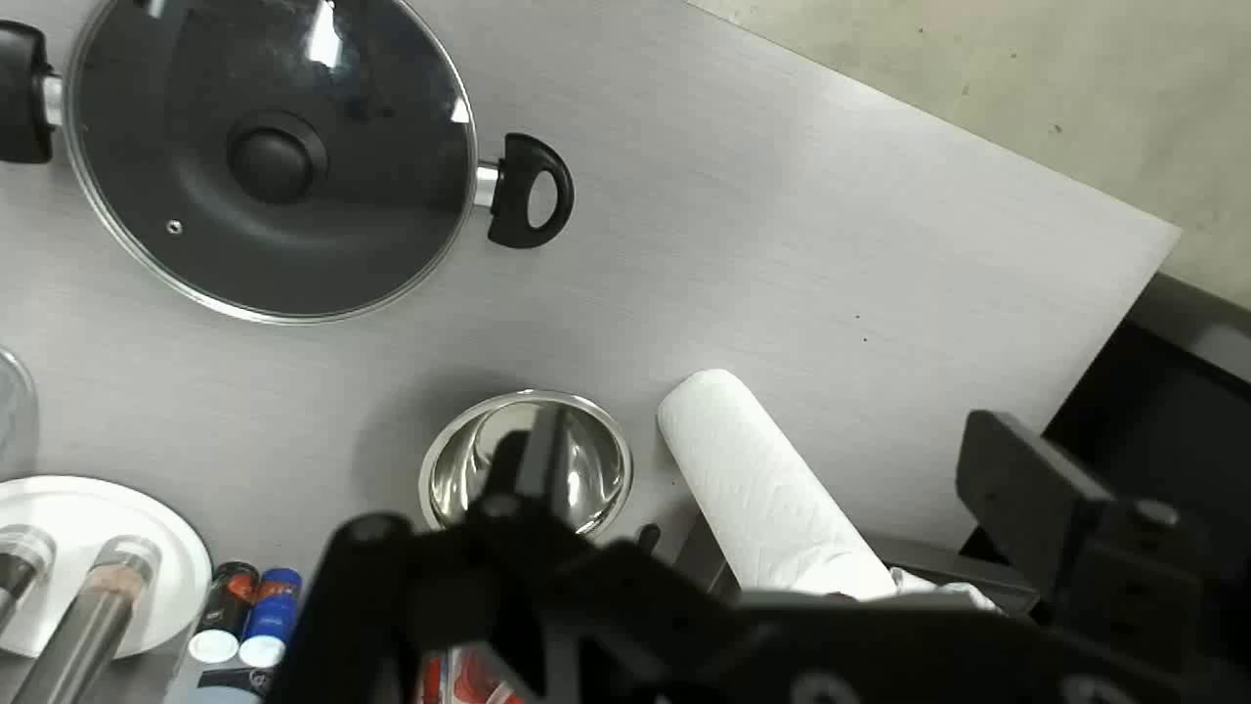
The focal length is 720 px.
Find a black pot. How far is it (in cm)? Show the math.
Location: (262, 118)
Edge pixels: (21, 161), (562, 161)
Span in pixels = 562 - 21 = 541 px
Physical span ≈ 33.4 cm
Depth = focal length · physical span / span in pixels = 720 · 33.4 / 541 = 44.5 cm
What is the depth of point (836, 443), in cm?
79.6
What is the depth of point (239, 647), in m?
0.636
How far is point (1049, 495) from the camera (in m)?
0.129
